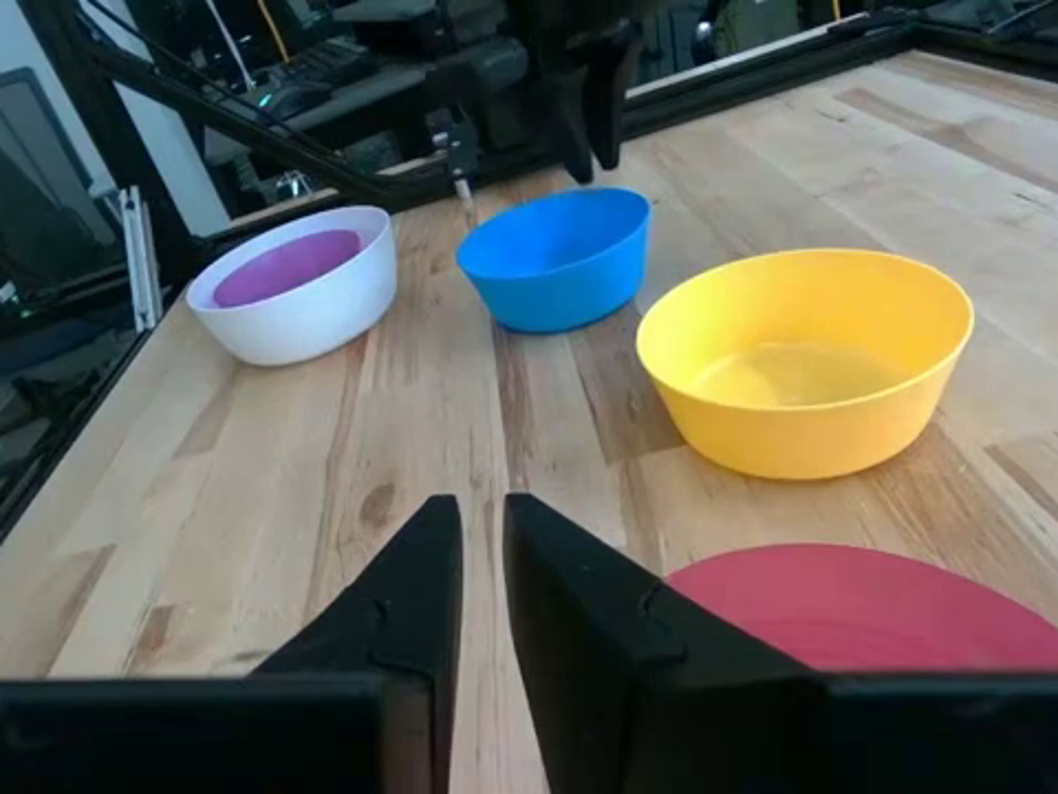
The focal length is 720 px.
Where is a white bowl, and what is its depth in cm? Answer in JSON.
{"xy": [294, 314], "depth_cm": 47.9}
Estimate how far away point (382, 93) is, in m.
1.02
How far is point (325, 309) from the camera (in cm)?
48.5
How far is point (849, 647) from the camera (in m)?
0.19
